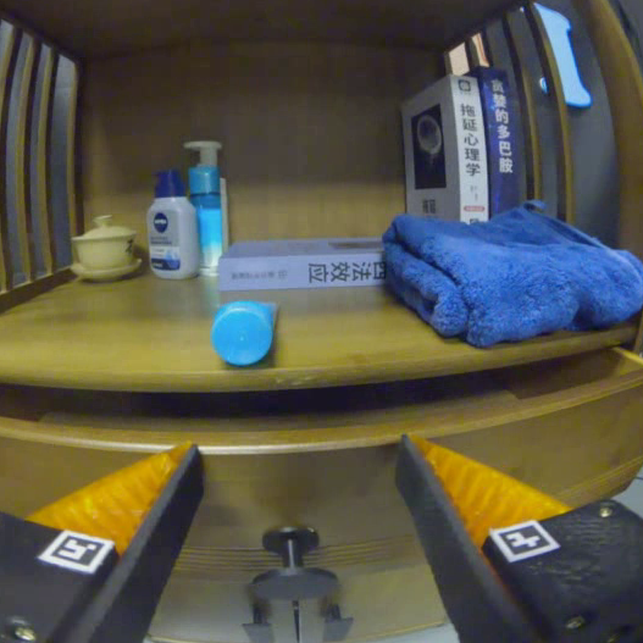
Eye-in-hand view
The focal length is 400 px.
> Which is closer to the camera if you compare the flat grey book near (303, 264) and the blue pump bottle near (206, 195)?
the flat grey book
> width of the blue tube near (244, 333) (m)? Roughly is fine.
0.03 meters
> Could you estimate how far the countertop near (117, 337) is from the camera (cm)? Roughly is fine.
25 centimeters
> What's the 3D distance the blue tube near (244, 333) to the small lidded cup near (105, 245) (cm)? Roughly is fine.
32 centimeters
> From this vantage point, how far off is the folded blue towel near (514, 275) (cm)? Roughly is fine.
21 centimeters
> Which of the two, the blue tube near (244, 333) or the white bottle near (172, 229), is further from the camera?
the white bottle
